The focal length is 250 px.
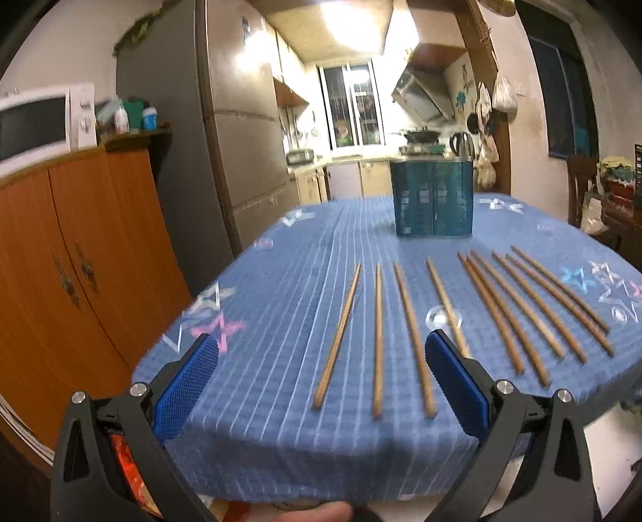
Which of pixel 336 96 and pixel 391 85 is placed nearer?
pixel 391 85

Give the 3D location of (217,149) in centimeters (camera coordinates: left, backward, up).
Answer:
(34.1, -71.8, 36.9)

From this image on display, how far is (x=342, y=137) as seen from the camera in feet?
10.825

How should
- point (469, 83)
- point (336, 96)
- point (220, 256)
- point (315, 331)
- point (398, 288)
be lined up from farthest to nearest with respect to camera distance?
1. point (336, 96)
2. point (469, 83)
3. point (220, 256)
4. point (398, 288)
5. point (315, 331)

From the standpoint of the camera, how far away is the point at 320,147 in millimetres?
3261

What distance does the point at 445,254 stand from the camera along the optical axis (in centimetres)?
35.4

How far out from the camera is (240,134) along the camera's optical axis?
81.7 cm

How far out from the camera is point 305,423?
0.148 m

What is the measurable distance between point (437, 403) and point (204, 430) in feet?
0.582

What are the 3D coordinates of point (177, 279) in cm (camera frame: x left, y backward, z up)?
(54.0, -82.9, -6.6)

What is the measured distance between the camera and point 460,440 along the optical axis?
110mm

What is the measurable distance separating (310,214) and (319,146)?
2944mm

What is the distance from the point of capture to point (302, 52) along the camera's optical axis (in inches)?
93.30

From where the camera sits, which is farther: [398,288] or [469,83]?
[469,83]

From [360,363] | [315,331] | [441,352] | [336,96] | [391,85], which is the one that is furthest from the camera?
[336,96]

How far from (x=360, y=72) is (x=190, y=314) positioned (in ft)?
12.482

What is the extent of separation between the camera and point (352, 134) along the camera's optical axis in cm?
326.3

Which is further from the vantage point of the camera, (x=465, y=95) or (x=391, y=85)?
(x=391, y=85)

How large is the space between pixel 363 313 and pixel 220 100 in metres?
0.839

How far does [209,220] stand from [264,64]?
856 mm

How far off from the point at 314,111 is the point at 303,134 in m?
0.379

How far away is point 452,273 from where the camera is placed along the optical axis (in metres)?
0.300

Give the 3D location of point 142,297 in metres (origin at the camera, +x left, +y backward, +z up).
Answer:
(0.580, -0.656, -0.114)
